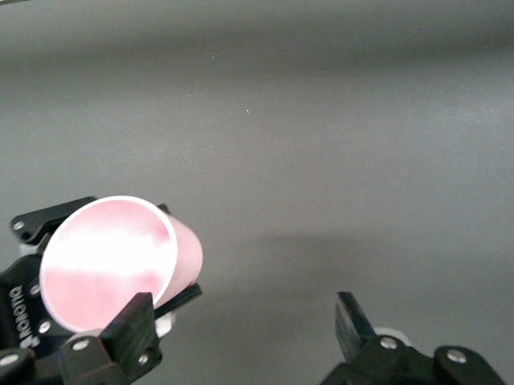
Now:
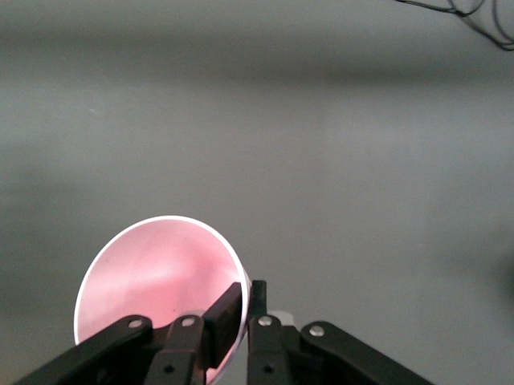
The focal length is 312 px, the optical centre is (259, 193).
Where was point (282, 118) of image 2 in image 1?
[484, 95]
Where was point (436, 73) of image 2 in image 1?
out of view
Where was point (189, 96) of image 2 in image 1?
[365, 82]
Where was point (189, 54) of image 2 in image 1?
[362, 34]
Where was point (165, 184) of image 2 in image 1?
[339, 189]
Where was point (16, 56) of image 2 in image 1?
[162, 62]
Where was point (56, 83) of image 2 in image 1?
[206, 84]
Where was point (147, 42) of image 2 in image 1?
[310, 26]
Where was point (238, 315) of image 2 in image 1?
on the gripper
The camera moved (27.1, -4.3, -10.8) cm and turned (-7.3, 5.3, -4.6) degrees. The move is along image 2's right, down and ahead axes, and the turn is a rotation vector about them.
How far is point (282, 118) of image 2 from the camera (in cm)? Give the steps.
In image 1: (484, 95)
Lens distortion: small
With the camera's turn undone = (484, 95) rotated by (7.3, -5.3, 4.6) degrees = (460, 74)
Parallax in x = 460 − 282 = 178 px
Pixels from centre = 460 − 259 = 201 px
Depth = (focal length × move right − pixels from centre × move ahead) ÷ parallax = (312 × 27.1 − 201 × (-10.8)) ÷ 178 = (8455.2 − (-2170.8)) ÷ 178 = 10626 ÷ 178 = 59.7 cm
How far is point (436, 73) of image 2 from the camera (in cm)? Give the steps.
In image 1: out of view, so can't triangulate
Estimated depth ≈ 57.0 cm
